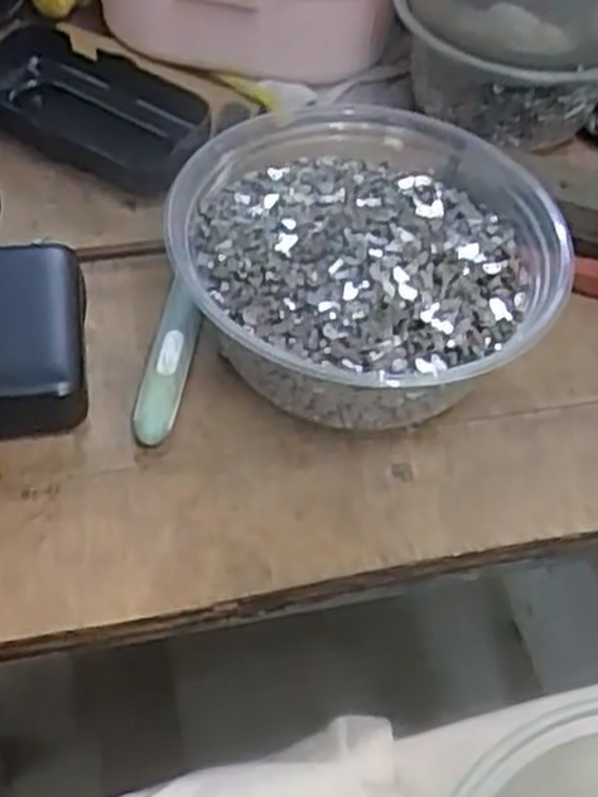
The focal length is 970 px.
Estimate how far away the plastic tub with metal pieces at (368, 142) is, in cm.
36.0
